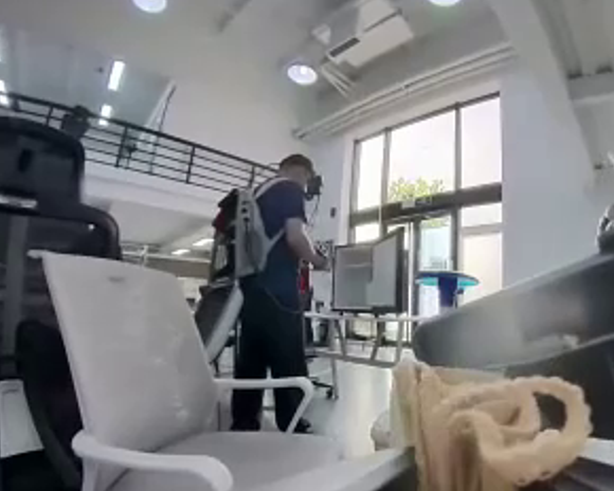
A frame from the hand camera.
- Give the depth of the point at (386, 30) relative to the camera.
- Approx. 14.9 ft.
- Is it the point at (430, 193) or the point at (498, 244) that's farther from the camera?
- The point at (430, 193).
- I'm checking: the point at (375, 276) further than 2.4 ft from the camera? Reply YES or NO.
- YES.
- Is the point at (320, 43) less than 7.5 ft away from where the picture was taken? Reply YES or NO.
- NO.
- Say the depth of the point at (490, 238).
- Approx. 13.3 ft.
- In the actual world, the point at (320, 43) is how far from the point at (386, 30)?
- Approx. 4.0 ft.
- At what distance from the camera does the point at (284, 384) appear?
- Approx. 3.0 ft.
